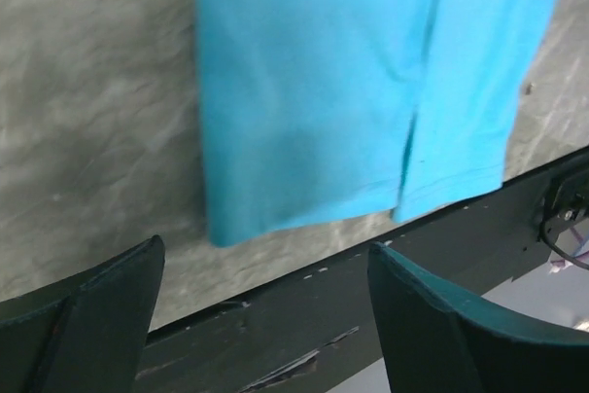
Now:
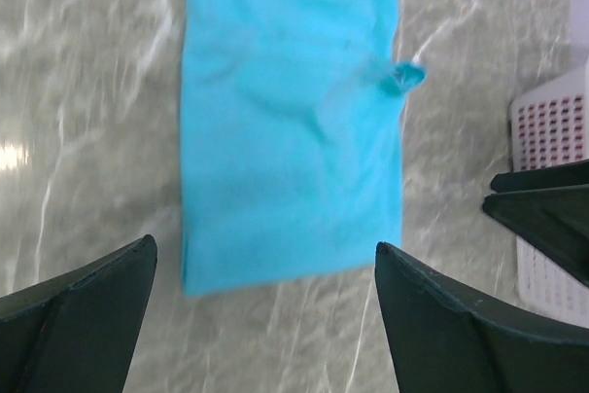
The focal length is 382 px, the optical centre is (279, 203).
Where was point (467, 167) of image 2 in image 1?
out of view
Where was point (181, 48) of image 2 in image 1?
out of view
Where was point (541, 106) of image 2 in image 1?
out of view
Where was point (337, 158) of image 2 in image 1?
out of view
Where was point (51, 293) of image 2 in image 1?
on the gripper
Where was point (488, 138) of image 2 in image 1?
out of view
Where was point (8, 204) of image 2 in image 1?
out of view
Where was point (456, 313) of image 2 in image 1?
on the gripper
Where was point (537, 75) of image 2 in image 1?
out of view
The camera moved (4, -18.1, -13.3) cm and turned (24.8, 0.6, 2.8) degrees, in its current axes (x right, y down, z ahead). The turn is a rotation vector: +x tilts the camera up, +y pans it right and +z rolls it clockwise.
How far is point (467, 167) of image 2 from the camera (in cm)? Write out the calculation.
Same point in image 1: out of view, so can't triangulate
Estimated depth ~ 45.6 cm
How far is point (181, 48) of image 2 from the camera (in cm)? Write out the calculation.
Same point in image 1: out of view, so can't triangulate
Estimated depth ~ 27.4 cm
